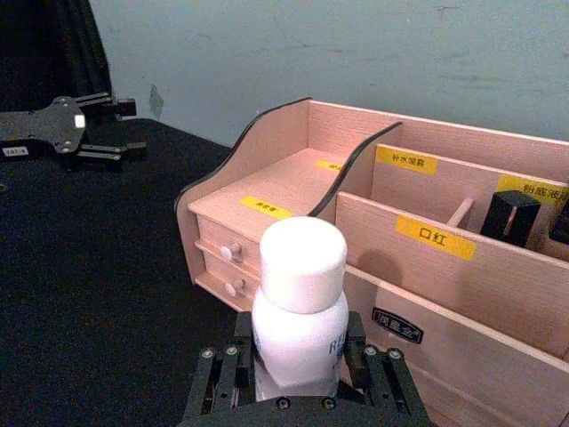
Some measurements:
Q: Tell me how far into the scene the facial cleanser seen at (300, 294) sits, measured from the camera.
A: approx. 123 mm
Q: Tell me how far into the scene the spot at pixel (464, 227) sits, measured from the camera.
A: approx. 257 mm
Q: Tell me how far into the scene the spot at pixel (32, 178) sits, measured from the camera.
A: approx. 561 mm
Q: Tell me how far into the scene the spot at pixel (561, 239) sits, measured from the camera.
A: approx. 196 mm
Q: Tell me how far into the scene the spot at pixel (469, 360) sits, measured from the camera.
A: approx. 177 mm
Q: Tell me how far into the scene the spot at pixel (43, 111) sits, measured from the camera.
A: approx. 336 mm
